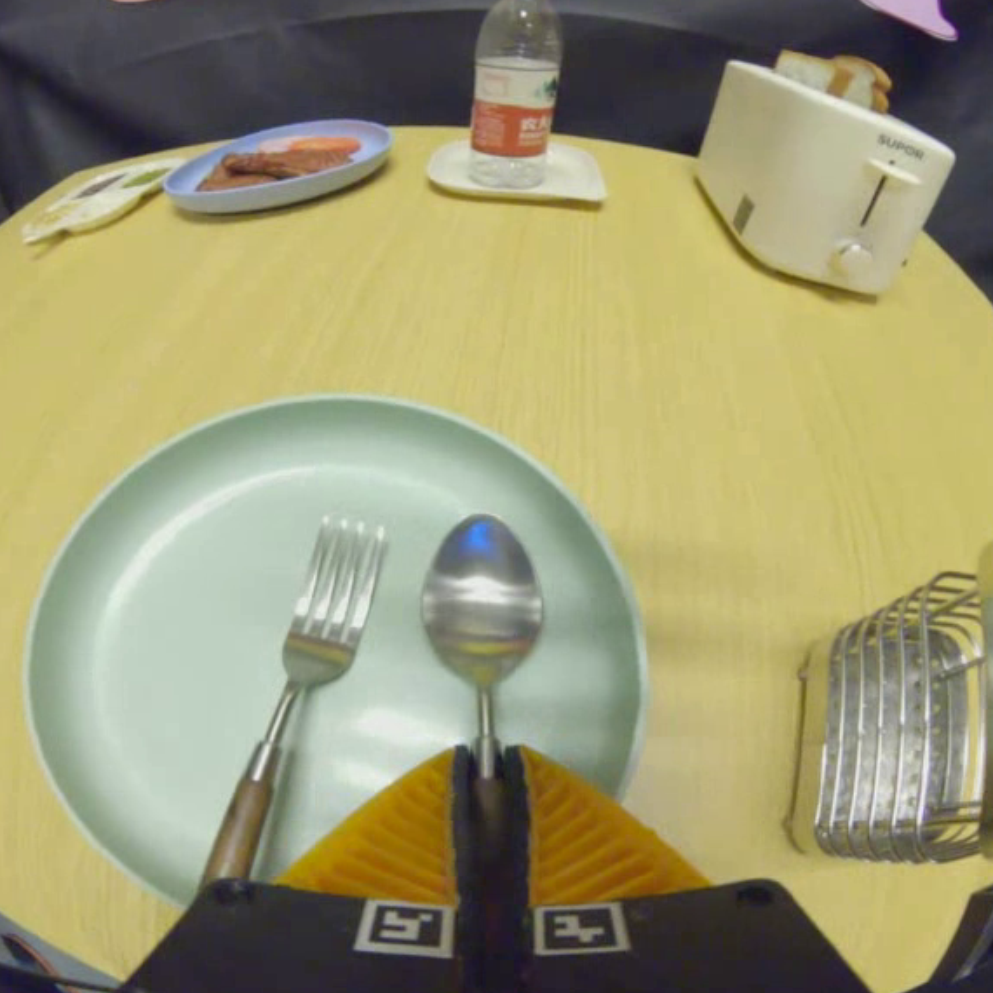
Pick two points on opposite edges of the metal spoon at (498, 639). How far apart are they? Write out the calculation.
True size ≈ 3.2 cm
Opposite edges: (443, 661), (541, 624)
Size in pixels = √((541 − 443)² + (661 − 624)²) = 105 px
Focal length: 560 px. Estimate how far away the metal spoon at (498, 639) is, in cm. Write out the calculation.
Depth = focal length × true size ÷ size in pixels = 560 × 3.2 ÷ 105 = 17.1 cm
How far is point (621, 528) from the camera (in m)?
0.205
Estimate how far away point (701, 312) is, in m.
0.292
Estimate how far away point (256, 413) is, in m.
0.185
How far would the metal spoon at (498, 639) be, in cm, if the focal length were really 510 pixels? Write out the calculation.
Depth = focal length × true size ÷ size in pixels = 510 × 3.2 ÷ 105 = 15.5 cm
